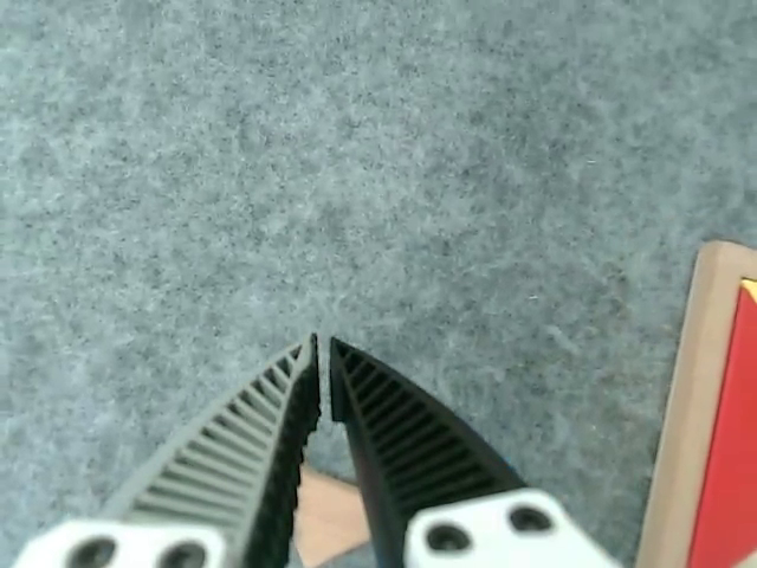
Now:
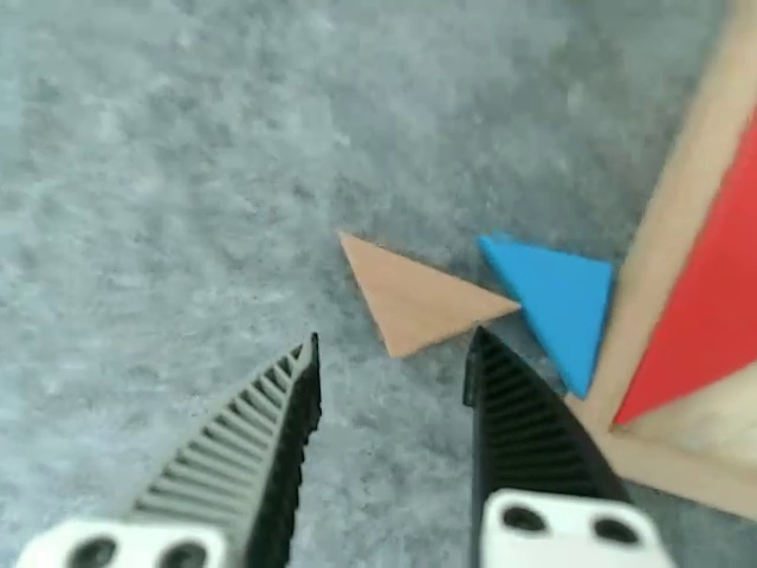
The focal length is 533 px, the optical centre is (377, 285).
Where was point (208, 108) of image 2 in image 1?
[161, 355]
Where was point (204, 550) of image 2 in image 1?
on the gripper
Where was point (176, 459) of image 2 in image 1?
on the gripper
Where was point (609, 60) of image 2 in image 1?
[473, 313]
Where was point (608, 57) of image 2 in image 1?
[472, 311]
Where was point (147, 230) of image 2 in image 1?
[98, 456]
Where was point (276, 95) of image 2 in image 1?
[216, 343]
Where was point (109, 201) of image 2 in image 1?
[69, 433]
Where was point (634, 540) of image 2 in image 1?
on the gripper
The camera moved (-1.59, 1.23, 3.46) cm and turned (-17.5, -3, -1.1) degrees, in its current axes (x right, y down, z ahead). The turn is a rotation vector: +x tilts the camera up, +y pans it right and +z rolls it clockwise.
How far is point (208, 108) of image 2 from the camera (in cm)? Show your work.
Match in image 1: (161, 355)
Lens distortion: small
Corrected for the turn = (161, 355) rotated by (17.5, 3, 1.1) degrees = (192, 187)
Parallax in y = 187 - 108 = 79 px
Pixels from centre = 187 - 285 = -98 px
Depth = (focal length · move down - pixels from centre · move ahead) / parallax = (533 · 1.23 - (-98) · 3.46) / 79 = (655.59 - (-339.08)) / 79 = 994.67 / 79 = 12.6 cm
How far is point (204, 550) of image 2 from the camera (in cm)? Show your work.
Match in image 1: it moves with the camera, so can't triangulate
Estimated depth ≈ 6.9 cm
